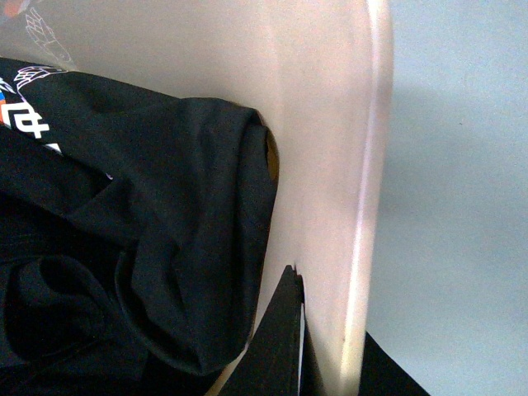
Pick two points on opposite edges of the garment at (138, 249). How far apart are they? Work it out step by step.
Real span ≈ 18.3 cm
Edge pixels: (138, 87), (138, 379)
Span in the image = 379 - 87 = 292 px
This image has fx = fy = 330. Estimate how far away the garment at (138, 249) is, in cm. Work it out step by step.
Depth = focal length × real span / span in the image = 330 × 18.3 / 292 = 20.7 cm
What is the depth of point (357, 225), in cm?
6.2
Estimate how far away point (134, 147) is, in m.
0.179
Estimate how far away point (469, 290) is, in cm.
33.2
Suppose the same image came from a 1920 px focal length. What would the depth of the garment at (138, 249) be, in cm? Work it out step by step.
Depth = focal length × real span / span in the image = 1920 × 18.3 / 292 = 120.3 cm
